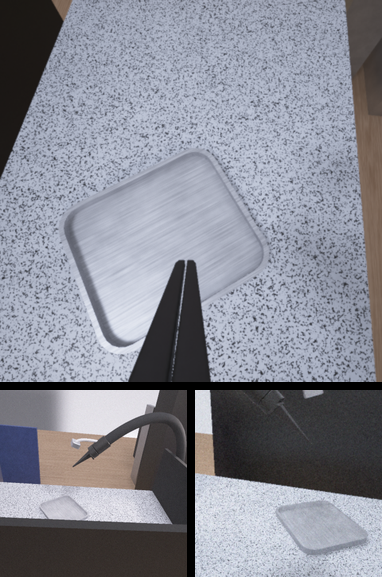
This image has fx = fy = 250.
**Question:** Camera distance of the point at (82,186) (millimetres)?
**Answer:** 378 mm

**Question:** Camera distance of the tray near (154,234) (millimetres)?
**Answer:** 344 mm

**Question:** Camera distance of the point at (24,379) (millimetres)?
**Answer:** 306 mm

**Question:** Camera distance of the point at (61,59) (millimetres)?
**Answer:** 457 mm

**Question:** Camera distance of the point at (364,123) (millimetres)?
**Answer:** 1216 mm

